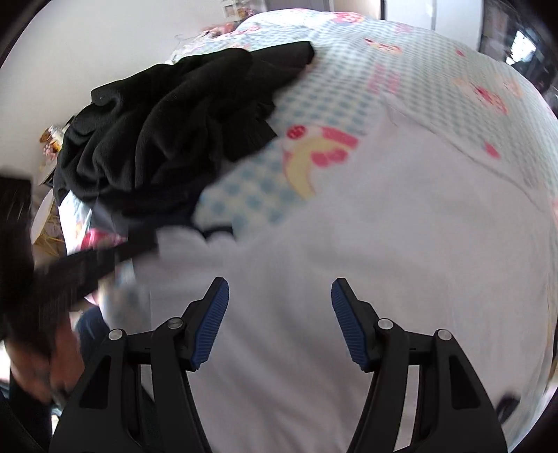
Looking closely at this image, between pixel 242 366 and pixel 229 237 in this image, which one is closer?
pixel 242 366

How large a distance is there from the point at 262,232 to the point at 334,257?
0.226 ft

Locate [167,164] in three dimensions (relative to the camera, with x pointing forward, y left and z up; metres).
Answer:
(0.203, 0.120, 0.069)

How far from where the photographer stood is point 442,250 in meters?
0.162

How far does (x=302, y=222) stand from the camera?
200mm

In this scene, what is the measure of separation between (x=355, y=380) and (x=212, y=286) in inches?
5.10

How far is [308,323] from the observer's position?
15.6 centimetres

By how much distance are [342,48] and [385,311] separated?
613 mm

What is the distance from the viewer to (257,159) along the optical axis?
25.3 centimetres

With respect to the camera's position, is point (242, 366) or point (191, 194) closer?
point (242, 366)

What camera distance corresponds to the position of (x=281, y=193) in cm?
21.9

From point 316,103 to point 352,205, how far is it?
7.89 inches

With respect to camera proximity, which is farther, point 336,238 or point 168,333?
point 336,238

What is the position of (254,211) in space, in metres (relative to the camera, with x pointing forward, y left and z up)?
(0.209, 0.024, 0.016)

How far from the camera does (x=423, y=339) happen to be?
0.064 metres

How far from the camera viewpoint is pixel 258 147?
0.259 meters

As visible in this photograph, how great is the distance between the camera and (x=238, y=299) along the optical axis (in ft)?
0.553
